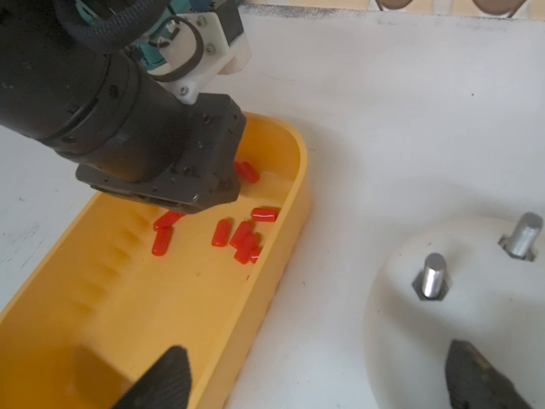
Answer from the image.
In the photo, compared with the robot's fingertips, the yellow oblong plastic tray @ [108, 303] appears higher.
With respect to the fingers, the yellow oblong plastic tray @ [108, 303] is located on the left.
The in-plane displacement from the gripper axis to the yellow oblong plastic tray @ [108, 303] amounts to 18 centimeters to the left and 14 centimeters down.
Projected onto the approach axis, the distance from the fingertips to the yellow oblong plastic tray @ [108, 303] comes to 15 centimeters.
